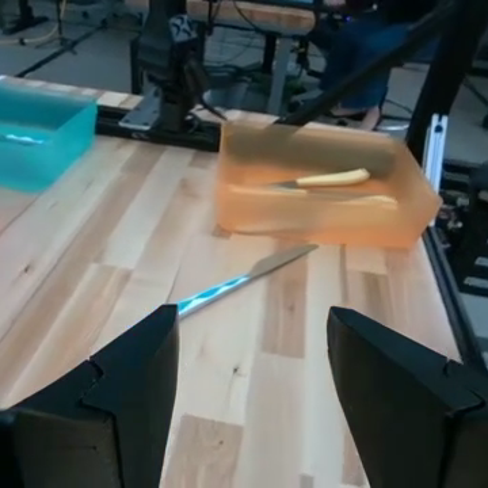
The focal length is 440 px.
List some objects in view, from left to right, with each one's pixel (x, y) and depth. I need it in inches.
- blue handled knife: [190, 305]; 16.2 in
- knife with beige handle: [351, 178]; 24.5 in
- orange plastic bin: [393, 209]; 19.2 in

